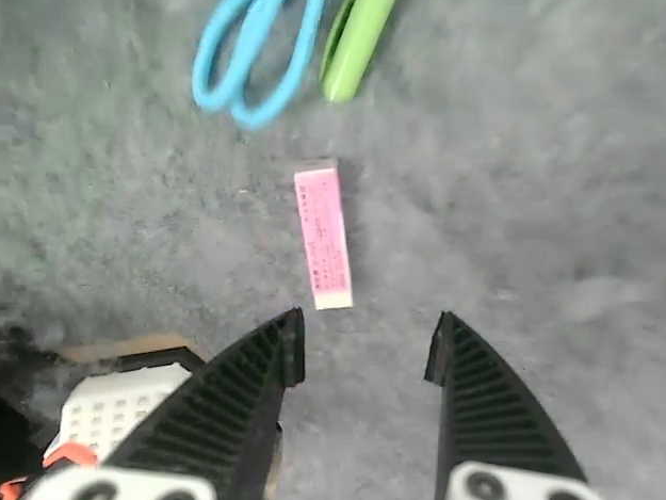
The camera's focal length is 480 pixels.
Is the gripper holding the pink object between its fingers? No, the pink object is lying on the grey surface beyond the fingertips.
What's the additional depth of pixel <45, 195> compared with the green pen at pixel <357, 38>? Answer in centimetres. No need to be exact. 4 cm
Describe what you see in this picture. A gripper with two dark, ridged fingers reaches over a mottled grey surface where a narrow pink block with a pale end is lying. Near the top edge are blue scissor-like handles and a green object with a clip, both partly cut off. In the lower left corner is a white piece with small holes, along with something orange and black.
9 cm — is the flat pink rectangular strip at pixel <323, 238> closer than that to the camera? True or false? false
